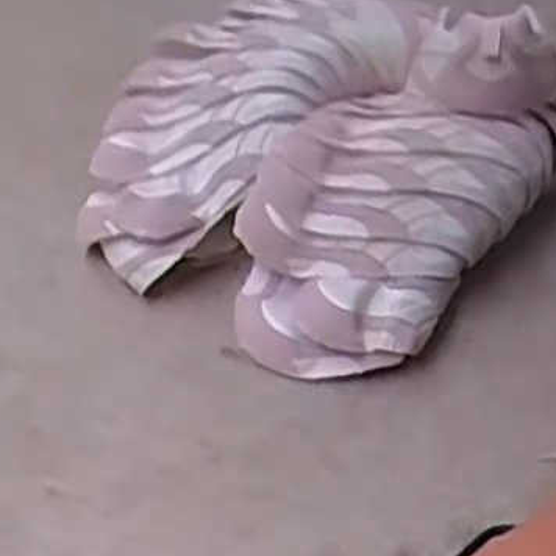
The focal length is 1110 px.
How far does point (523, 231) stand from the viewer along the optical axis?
110.2 cm

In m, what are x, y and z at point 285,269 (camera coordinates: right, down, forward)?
(0.006, -0.007, 0.966)

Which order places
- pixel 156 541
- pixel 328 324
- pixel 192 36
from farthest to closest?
pixel 192 36 > pixel 328 324 > pixel 156 541

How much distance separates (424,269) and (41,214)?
38.2cm

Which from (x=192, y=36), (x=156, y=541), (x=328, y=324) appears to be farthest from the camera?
(x=192, y=36)

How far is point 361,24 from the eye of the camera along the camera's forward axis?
1043 millimetres

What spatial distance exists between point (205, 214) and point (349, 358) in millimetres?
178

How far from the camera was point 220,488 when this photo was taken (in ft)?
2.895

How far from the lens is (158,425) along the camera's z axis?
936mm

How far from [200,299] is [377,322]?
0.177 meters

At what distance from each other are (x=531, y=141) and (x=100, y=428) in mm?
461

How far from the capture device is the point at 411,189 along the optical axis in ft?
3.121

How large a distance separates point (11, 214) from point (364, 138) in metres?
0.357

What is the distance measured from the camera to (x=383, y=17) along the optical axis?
3.439 ft

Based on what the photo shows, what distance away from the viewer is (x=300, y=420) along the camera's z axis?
0.918m

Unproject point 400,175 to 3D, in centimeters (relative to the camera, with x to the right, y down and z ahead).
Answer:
(10.6, -8.8, 95.9)

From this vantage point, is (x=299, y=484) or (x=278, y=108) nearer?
(x=299, y=484)

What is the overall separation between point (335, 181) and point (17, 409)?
0.331m

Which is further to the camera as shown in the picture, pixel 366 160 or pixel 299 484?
pixel 366 160

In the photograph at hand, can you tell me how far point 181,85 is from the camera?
1052 millimetres

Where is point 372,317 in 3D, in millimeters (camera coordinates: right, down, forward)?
(80, 34, 939)

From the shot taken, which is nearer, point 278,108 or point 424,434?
point 424,434

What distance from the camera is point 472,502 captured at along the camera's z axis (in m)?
0.869
